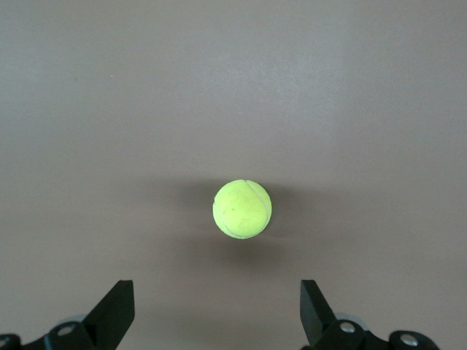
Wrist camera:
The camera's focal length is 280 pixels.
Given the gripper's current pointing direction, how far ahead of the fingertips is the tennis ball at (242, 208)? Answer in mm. 135 mm
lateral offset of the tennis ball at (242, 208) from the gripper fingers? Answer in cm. right: 1.7 cm
